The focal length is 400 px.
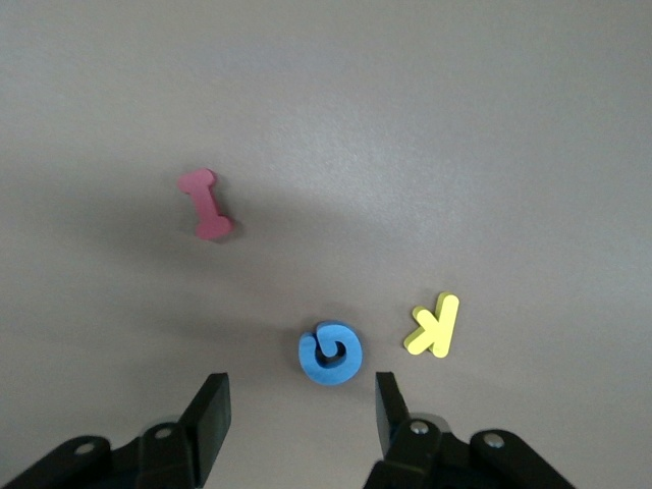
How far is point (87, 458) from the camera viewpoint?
100mm

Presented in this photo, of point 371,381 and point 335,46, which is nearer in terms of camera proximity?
point 335,46

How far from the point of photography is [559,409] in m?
0.219

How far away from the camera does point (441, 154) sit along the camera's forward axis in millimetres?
195

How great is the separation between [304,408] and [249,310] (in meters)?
0.060

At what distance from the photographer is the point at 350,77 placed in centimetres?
18.6

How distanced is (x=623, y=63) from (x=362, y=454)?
0.243 metres

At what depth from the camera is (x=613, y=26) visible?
0.637 ft

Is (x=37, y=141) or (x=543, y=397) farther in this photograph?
(x=543, y=397)

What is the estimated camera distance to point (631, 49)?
19.6cm

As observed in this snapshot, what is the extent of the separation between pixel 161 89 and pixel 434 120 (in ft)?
0.425

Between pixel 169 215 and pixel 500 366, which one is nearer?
pixel 169 215

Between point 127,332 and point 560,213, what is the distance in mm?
228

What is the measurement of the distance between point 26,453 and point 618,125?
34.2 centimetres

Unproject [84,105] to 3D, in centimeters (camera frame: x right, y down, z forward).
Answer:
(-11.1, -6.4, 17.7)

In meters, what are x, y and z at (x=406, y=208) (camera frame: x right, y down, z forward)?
(0.039, -0.019, 0.196)

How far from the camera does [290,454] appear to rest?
208 mm

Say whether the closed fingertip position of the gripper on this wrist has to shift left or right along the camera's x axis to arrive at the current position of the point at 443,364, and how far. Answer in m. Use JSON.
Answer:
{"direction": "right", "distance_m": 0.072}

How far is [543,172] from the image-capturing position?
20.0cm

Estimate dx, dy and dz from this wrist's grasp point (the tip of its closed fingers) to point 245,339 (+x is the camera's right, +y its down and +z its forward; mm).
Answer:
(-31, -13, 34)

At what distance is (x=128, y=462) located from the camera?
10.7 centimetres

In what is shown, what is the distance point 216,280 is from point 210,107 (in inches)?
3.23

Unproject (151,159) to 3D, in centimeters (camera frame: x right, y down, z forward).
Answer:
(-8.2, -4.0, 18.3)

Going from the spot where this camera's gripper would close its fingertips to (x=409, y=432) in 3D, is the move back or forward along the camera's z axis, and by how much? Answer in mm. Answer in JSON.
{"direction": "back", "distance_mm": 53}

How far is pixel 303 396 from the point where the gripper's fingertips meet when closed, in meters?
0.045
